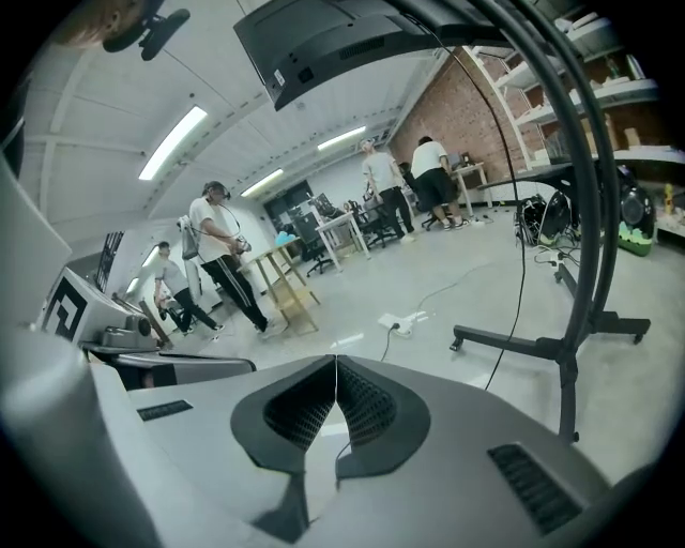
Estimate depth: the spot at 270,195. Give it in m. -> 4.670
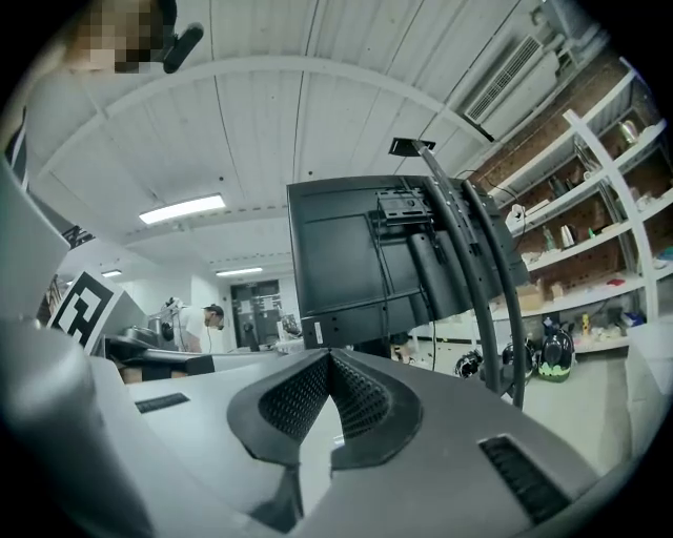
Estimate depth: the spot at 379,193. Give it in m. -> 0.514
